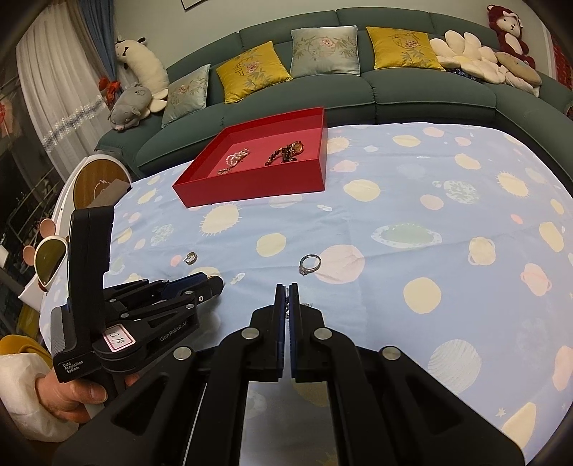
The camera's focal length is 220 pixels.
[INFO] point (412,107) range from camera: 71.3cm.
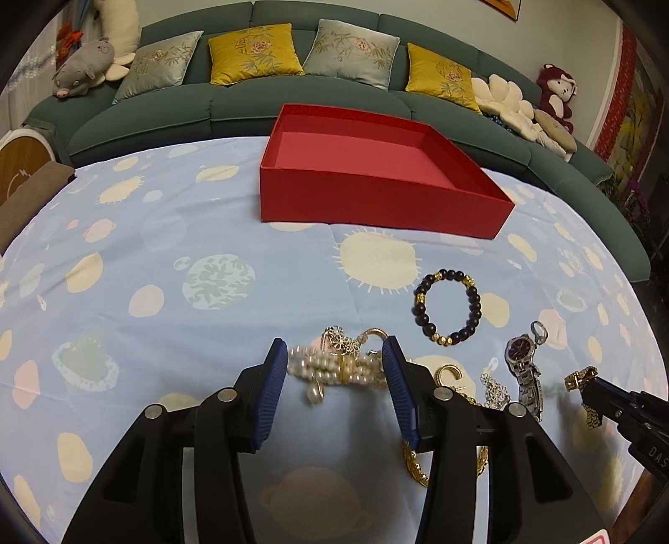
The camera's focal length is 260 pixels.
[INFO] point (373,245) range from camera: 20.4cm.
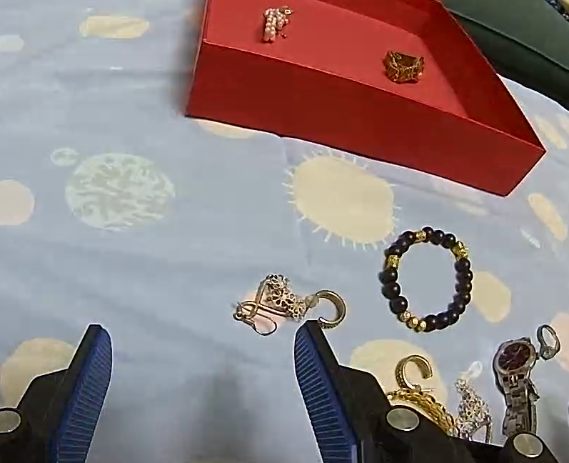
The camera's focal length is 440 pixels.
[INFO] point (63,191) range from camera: 18.6cm.
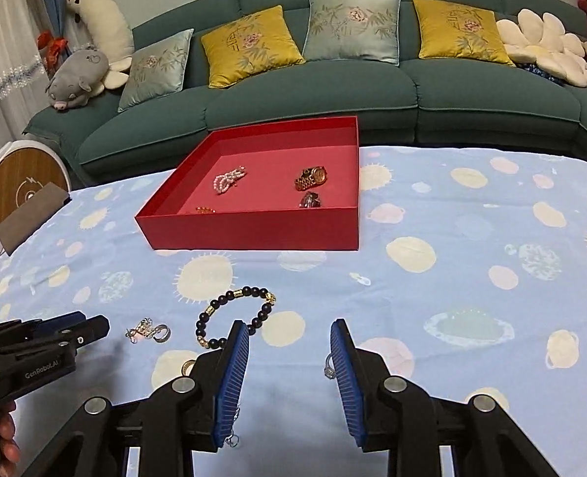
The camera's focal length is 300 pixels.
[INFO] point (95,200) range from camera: 50.0cm.
